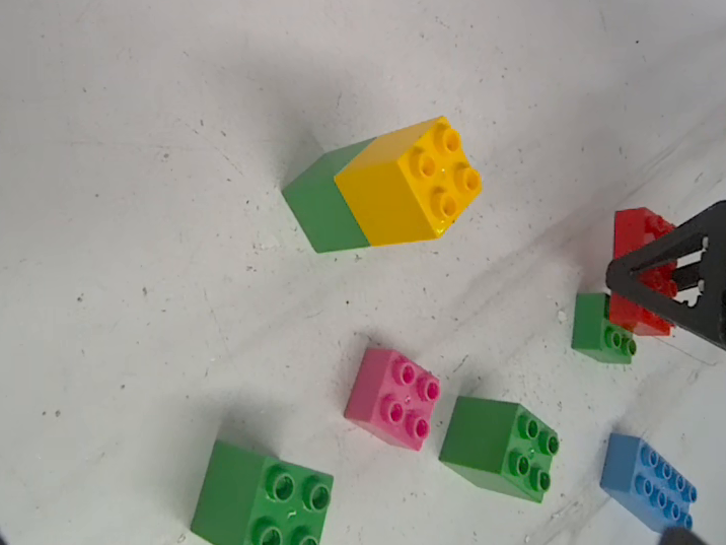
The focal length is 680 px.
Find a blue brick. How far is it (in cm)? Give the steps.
Location: (646, 484)
Edge pixels: (607, 451), (693, 522)
Apparent span = √((693 - 607)² + (522 - 451)²) = 112 px
True span ≈ 6.4 cm
Depth = focal length · true span / apparent span = 680 · 6.4 / 112 = 38.9 cm
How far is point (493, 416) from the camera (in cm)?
32.0
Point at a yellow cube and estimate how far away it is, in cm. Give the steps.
Location: (409, 184)
Edge pixels: (352, 213), (465, 158)
Apparent span = √((465 - 352)² + (213 - 158)²) = 126 px
True span ≈ 4.7 cm
Depth = focal length · true span / apparent span = 680 · 4.7 / 126 = 25.4 cm
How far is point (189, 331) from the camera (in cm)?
26.6
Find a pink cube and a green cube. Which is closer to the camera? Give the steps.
Pink cube: at (395, 391), depth ≈ 29.6 cm
Green cube: at (261, 505), depth ≈ 23.1 cm
Depths: 23.1 < 29.6
Answer: green cube
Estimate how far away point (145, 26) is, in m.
0.273
